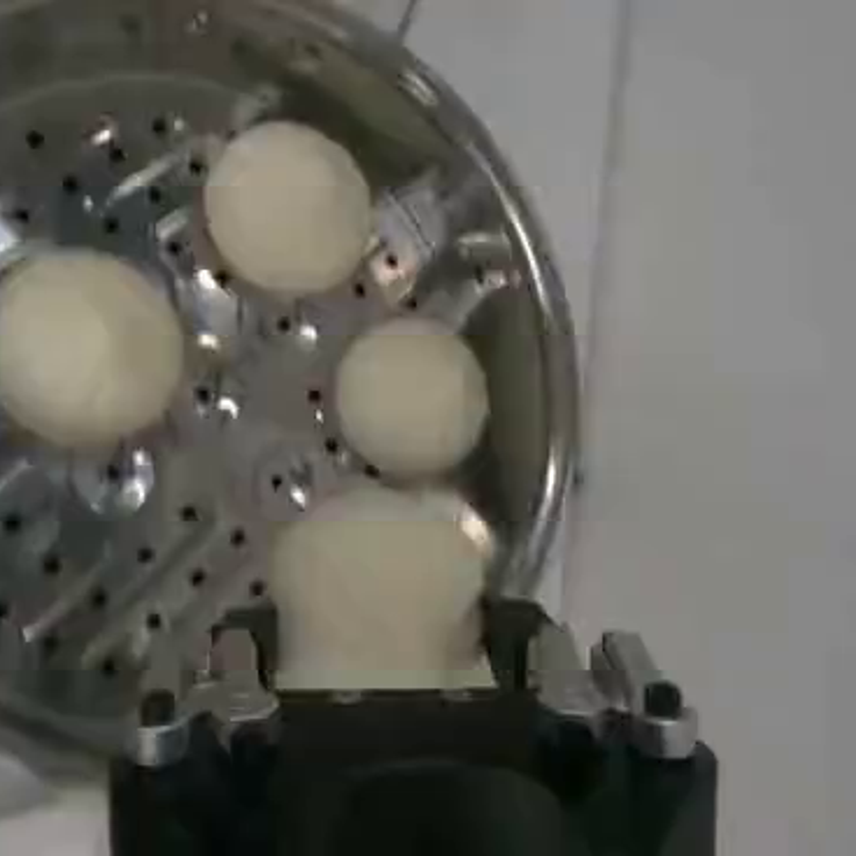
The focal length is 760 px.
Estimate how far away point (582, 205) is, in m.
0.63
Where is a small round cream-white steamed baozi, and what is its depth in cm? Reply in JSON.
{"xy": [80, 331], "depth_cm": 26.6}
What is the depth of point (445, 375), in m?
0.33
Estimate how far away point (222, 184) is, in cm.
32.2
